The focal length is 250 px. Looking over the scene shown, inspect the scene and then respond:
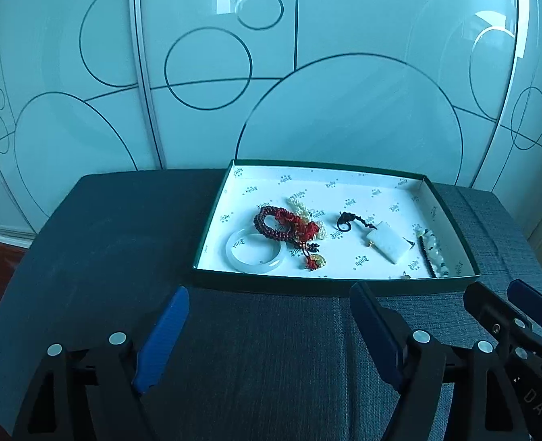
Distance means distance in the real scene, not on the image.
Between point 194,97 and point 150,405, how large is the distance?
17.21 inches

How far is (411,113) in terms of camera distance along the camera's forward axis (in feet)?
1.211

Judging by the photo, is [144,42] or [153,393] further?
[144,42]

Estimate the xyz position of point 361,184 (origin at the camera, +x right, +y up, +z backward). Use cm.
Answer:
(15.0, 6.0, -38.6)

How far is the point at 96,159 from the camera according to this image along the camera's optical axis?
45.3 cm

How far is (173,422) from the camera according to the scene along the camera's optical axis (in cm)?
14.6

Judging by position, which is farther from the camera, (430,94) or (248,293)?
(430,94)

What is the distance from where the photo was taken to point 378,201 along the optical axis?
361 mm

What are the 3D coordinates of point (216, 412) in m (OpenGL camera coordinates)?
(-0.046, -0.162, -0.159)

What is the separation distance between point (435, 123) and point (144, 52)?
0.545 meters

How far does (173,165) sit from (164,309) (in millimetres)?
437

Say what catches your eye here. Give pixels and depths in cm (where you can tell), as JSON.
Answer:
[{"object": "pale bangle", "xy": [256, 251]}, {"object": "small gold earring", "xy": [405, 274]}, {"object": "dark red bead bracelet", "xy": [273, 223]}, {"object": "pearl strand", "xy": [301, 211]}, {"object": "dark knotted cord", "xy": [347, 221]}, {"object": "white rectangular pendant", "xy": [386, 245], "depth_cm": 28.4}]

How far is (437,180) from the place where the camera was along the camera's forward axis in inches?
18.14

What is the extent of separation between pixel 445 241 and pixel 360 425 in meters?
0.272

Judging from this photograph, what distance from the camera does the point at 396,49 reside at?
29.3 centimetres

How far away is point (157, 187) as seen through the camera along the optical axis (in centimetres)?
38.6

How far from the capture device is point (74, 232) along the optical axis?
30.7cm

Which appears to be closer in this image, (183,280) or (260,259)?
(183,280)
